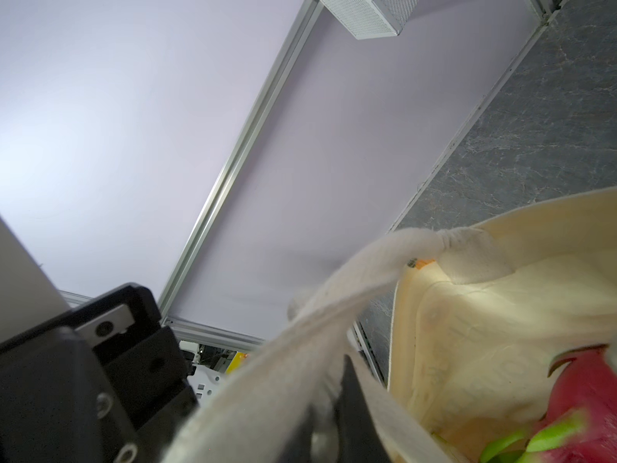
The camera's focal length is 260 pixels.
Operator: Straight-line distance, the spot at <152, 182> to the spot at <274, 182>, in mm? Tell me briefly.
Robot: A string stretched from the spot at <152, 182> to the spot at <274, 182> would measure 238 millimetres.
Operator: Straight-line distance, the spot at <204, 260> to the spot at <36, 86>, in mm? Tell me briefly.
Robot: A string stretched from the spot at <204, 260> to the spot at <36, 86> would measure 394 millimetres.
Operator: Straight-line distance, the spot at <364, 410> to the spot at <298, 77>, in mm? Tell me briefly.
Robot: A string stretched from the spot at <364, 410> to the spot at <298, 77> would measure 519 millimetres.
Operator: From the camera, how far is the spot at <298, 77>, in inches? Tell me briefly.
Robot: The camera sees the spot at <298, 77> at a depth of 18.9 inches.
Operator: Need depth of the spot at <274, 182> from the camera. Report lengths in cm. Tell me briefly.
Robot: In camera coordinates, the spot at <274, 182> has a depth of 57.0 centimetres.
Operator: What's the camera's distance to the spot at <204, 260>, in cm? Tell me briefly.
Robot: Relative to the camera, the spot at <204, 260> sits at a depth of 63.7 centimetres.
